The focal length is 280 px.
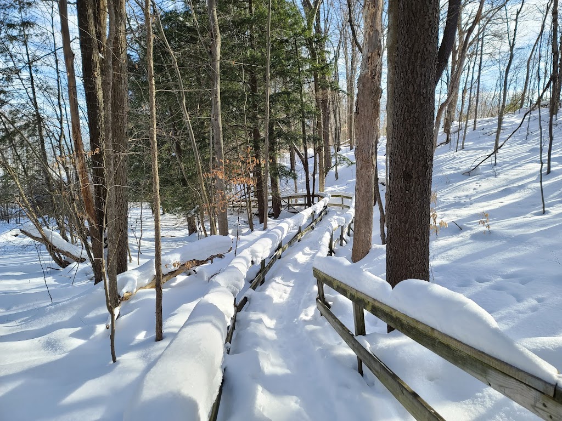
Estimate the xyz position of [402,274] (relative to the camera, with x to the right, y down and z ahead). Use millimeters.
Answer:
(1439, 767, 3309)

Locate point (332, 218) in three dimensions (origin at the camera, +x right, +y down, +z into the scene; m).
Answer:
(1.99, 0.31, 10.69)

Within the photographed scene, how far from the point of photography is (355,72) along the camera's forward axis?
22906 millimetres

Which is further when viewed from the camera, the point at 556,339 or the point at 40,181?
the point at 40,181

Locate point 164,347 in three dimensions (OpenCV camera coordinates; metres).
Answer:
(-1.35, 1.59, 3.23)

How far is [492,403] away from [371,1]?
7.00m

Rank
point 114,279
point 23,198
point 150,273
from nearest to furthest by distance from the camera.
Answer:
point 114,279 → point 150,273 → point 23,198

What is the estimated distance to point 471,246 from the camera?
20.7ft

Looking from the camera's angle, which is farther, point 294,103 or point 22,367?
point 294,103

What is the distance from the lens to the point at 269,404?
231cm

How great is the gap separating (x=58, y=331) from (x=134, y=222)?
889 inches

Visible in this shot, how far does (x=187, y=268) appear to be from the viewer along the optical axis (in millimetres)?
5363

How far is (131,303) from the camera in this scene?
4.43 metres

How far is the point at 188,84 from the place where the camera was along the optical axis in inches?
467

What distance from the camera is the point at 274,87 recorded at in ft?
47.7

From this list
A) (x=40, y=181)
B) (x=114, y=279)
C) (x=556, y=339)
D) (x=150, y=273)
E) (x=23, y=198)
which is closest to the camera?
(x=556, y=339)

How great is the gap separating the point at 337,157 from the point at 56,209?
19678mm

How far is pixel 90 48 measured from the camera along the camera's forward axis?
555cm

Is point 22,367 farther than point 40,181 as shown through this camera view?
No

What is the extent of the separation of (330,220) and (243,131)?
6.11m

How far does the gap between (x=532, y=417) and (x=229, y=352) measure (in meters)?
2.51

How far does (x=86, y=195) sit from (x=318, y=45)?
1396 cm

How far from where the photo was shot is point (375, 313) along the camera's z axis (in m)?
2.25
